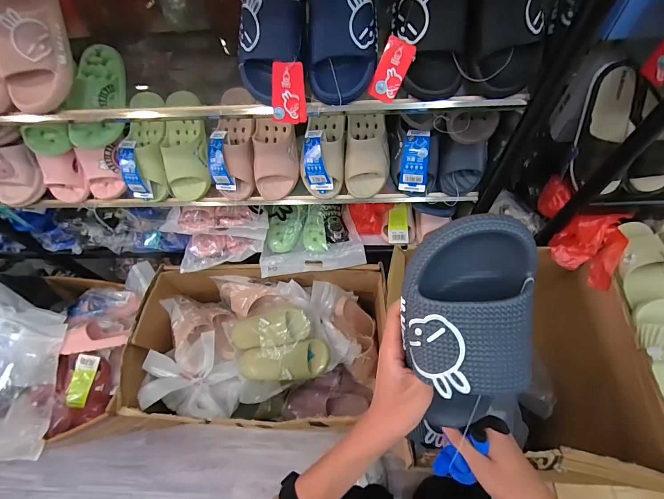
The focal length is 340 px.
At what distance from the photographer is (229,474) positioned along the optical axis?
1430 mm

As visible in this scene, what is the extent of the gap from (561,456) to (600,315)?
33.4 centimetres

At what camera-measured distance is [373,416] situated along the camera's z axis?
0.367 meters

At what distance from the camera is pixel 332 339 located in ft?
3.297

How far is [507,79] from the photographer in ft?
1.849

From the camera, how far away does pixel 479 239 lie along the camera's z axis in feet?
0.954

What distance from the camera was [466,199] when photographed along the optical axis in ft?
2.579

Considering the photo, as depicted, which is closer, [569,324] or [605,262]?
[605,262]

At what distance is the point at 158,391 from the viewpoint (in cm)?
93.0

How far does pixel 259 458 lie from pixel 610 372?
131.8cm

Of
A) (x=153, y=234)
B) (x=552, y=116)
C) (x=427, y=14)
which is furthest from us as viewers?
(x=153, y=234)

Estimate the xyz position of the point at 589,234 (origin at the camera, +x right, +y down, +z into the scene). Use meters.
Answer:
(0.583, -0.034, 0.764)

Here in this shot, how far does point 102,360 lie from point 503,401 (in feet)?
3.943

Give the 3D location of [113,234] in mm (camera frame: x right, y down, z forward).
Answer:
(-656, -45, 1013)

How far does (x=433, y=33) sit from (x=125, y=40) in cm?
82.8

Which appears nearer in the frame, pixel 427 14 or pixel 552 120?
pixel 427 14

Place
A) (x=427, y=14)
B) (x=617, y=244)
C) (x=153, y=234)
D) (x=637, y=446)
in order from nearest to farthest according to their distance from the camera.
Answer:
1. (x=427, y=14)
2. (x=637, y=446)
3. (x=617, y=244)
4. (x=153, y=234)

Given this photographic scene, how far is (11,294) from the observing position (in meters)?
1.012

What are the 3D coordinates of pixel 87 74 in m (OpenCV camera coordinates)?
(-0.568, -0.406, 0.782)

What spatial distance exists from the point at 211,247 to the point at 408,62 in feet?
2.383

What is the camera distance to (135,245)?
3.443ft

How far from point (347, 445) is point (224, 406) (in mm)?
714

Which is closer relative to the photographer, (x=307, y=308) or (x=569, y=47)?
(x=569, y=47)
